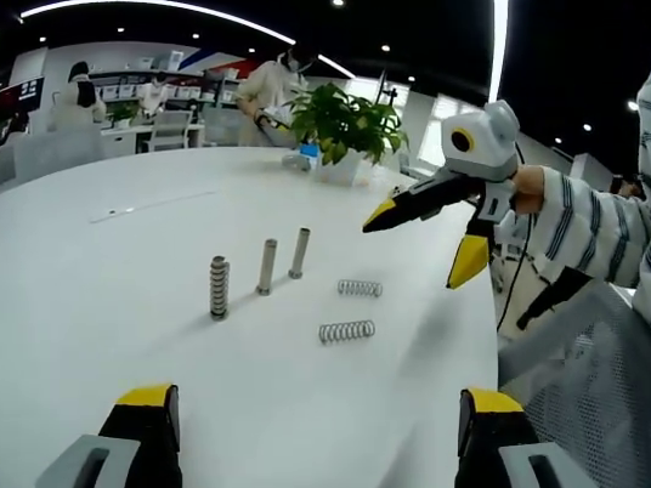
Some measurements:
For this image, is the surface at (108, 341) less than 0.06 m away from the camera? No
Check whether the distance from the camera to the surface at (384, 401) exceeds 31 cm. No
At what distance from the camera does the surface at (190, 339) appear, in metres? Depth: 0.177 m.
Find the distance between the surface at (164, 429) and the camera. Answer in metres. Looks like 0.057 m.
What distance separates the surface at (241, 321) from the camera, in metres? It's 0.212 m away.
